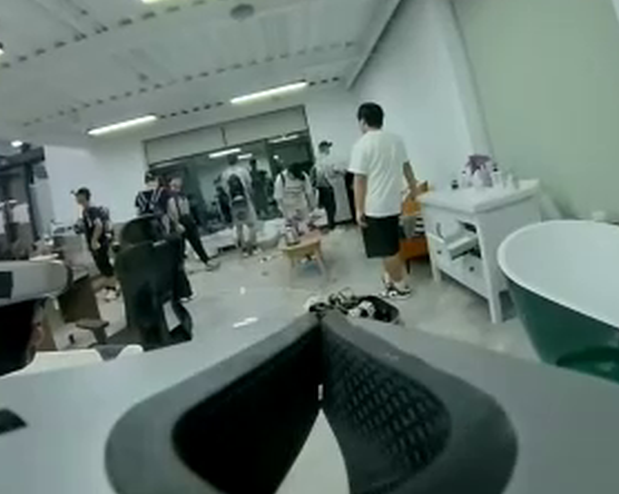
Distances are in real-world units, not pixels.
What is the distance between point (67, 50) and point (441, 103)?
358.1 centimetres

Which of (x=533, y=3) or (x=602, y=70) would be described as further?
(x=533, y=3)

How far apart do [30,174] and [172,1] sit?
4.198 meters

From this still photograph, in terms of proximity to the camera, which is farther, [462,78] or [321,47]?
[321,47]

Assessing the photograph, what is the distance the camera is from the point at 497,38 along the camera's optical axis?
185.0 centimetres

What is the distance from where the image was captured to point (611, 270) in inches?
48.34

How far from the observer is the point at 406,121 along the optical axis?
3.654 m

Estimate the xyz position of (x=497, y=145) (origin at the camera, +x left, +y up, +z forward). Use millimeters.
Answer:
(-1488, 735, 2333)

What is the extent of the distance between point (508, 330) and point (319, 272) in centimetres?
234.5

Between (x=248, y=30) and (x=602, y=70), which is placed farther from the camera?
(x=248, y=30)

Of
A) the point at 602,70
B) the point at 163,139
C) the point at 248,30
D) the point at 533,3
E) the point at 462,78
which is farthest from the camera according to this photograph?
the point at 163,139

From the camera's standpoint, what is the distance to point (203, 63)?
12.340 ft

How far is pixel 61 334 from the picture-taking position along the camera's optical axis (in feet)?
9.931

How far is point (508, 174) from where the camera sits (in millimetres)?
1995

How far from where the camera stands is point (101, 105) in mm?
4243

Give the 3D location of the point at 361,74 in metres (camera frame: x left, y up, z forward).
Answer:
(-0.756, 2.458, 4.357)

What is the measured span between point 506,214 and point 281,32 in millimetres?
3137

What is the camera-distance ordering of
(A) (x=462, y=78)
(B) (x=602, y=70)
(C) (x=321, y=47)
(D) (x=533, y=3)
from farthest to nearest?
(C) (x=321, y=47) > (A) (x=462, y=78) > (D) (x=533, y=3) > (B) (x=602, y=70)

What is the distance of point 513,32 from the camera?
5.513 feet

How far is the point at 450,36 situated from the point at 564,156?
4.537 ft

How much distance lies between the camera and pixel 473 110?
2372 millimetres

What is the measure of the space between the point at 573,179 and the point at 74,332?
434.8cm

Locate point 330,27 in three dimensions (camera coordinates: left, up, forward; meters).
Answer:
(-0.240, 2.617, 3.463)
